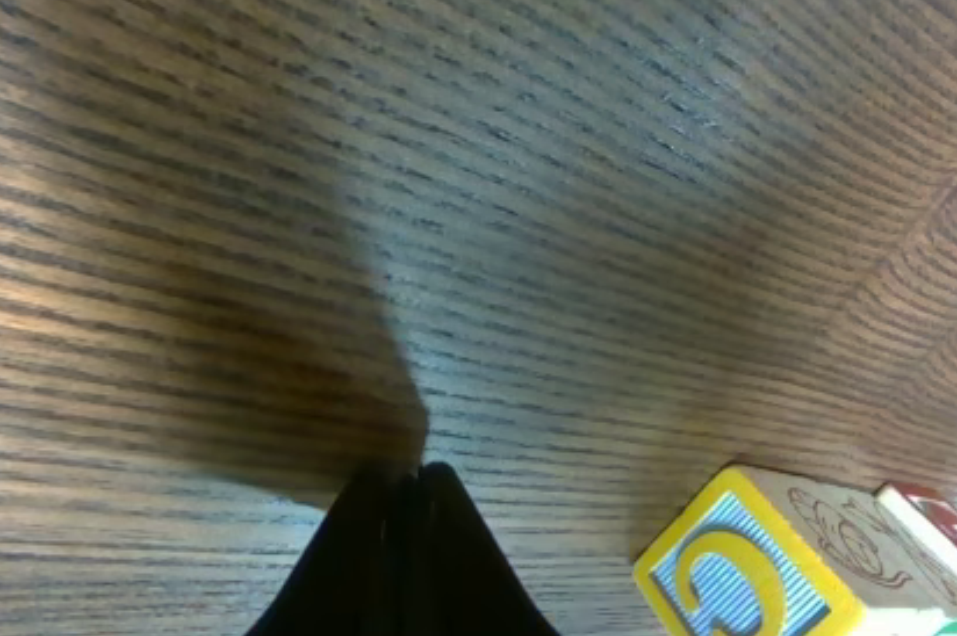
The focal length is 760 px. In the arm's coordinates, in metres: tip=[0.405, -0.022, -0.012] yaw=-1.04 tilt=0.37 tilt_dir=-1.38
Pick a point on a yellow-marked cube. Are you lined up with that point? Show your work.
Yellow-marked cube: at (781, 567)
Where the gripper would land: (391, 476)
Error right in the picture ~ 0.056 m
Error up in the picture ~ -0.025 m
Picture right, in the arm's axes = (cos(yaw), sin(yaw)) = (cos(-1.04), sin(-1.04)) = (0.506, -0.862)
Picture up, in the arm's axes = (-sin(yaw), cos(yaw)) = (0.862, 0.506)
Move = error right * picture right + error up * picture up = 0.056 * (0.506, -0.862) + (-0.025) * (0.862, 0.506) = (0.007, -0.061) m
Target = tip + move = (0.405, -0.022) + (0.007, -0.061) = (0.412, -0.083) m
Length of the move = sqrt(0.007**2 + (-0.061)**2) = 0.061 m
Lined up (within 0.02 m)? 0.061 >= 0.02, so no
